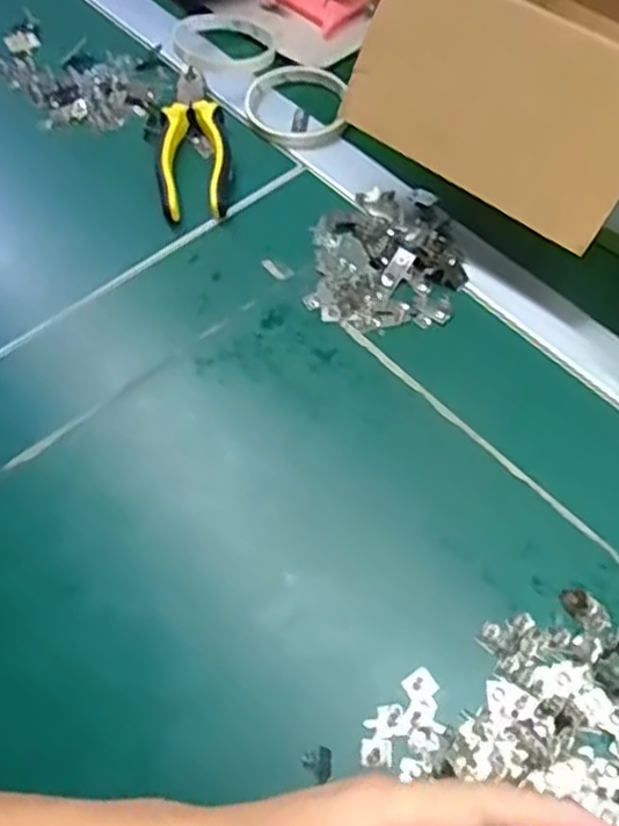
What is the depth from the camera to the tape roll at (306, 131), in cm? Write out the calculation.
Edge pixels: (243, 107), (342, 107)
True size across the view ~ 7.8 cm
Size in the image = 342 - 243 = 99 px
Focal length ~ 760 px
Depth = focal length * true size / size in the image = 760 * 7.8 / 99 = 59.9 cm
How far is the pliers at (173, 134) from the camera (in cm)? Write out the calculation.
Edge pixels: (192, 67), (173, 226)
True size across the view ~ 12.1 cm
Size in the image = sqrt((192 - 173)**2 + (226 - 67)**2) = 160 px
Depth = focal length * true size / size in the image = 760 * 12.1 / 160 = 57.5 cm
